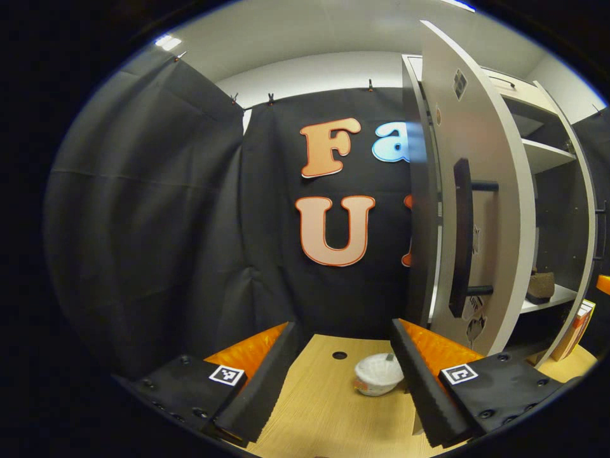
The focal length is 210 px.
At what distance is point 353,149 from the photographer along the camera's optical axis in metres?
0.779

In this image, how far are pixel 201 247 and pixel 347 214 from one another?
603 millimetres

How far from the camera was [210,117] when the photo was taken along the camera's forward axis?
0.780 metres

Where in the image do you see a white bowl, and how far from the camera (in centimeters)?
[377,375], 33.5 centimeters

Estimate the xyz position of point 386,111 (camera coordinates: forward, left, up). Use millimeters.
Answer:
(748, -350, 636)

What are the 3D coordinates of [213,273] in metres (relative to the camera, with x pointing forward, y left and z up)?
(0.758, 0.379, -0.198)

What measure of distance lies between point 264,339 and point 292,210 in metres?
0.803

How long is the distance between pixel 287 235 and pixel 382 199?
44.5cm

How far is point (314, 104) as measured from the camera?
90.8 cm

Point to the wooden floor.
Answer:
(319, 413)

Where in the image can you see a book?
(579,321)

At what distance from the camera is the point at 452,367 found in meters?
0.053

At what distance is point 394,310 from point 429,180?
0.644 m

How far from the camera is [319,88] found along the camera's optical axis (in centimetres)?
94.4

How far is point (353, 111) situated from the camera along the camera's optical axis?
81.3 centimetres

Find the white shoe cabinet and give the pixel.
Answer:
(544, 152)

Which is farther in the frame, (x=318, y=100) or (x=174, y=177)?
(x=318, y=100)

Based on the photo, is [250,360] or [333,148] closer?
[250,360]

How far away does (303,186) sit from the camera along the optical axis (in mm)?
871

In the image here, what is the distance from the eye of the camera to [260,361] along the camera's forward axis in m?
0.086

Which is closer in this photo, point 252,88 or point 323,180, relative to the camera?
point 323,180
